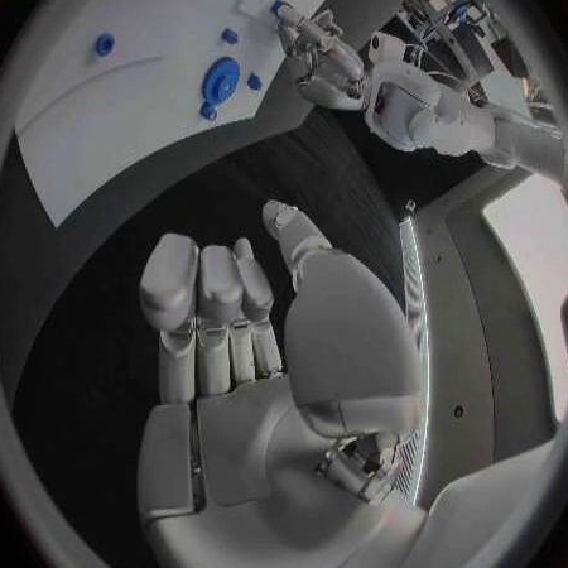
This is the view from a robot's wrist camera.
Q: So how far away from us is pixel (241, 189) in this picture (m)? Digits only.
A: 0.8
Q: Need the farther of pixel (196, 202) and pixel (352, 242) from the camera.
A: pixel (352, 242)
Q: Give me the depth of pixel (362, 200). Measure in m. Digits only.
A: 1.6
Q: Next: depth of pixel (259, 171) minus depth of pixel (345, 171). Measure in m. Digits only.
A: -0.7
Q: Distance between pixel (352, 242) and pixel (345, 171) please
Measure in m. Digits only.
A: 0.8
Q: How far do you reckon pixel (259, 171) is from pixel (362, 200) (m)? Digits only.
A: 1.2
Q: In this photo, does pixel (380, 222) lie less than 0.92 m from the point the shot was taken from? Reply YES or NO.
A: NO.
